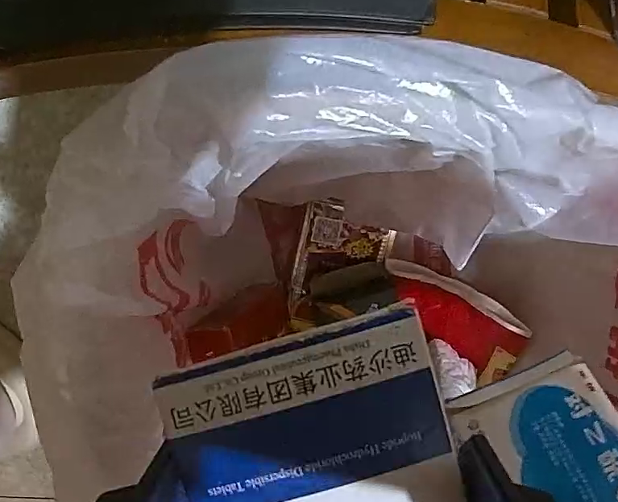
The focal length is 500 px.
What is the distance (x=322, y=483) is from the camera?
0.095m

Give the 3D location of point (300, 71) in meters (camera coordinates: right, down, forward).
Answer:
(-0.002, -0.038, 0.100)

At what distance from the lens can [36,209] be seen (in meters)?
0.312

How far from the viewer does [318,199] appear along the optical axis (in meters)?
0.276

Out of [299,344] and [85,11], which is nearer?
[299,344]

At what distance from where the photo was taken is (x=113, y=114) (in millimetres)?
103

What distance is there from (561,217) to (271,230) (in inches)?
7.32

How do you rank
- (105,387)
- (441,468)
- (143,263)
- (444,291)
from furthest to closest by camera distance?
(444,291) → (143,263) → (105,387) → (441,468)

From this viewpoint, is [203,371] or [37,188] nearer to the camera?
[203,371]

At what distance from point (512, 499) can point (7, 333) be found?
350 millimetres

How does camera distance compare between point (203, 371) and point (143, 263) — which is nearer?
point (203, 371)

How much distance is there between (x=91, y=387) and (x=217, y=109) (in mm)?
74

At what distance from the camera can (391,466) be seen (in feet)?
0.313

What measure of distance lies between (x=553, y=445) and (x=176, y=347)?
0.446 feet

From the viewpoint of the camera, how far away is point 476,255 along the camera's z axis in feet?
0.987

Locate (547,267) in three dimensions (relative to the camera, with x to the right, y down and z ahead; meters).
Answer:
(0.124, 0.006, 0.236)

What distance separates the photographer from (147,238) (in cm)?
15.0

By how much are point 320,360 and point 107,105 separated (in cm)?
7.5

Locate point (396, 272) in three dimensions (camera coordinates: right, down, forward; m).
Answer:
(0.055, 0.013, 0.304)

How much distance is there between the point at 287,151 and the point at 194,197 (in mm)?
43

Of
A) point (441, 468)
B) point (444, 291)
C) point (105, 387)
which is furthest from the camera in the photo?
point (444, 291)

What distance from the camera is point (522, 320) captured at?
266mm

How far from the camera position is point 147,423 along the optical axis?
0.439 feet
